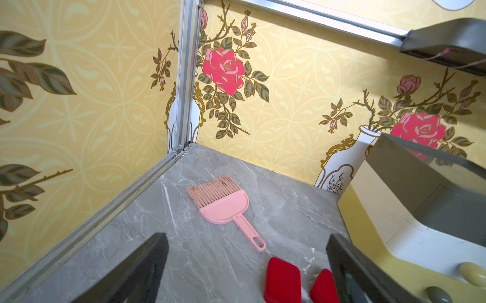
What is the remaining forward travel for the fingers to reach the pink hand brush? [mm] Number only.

226

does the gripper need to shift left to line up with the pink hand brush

Yes

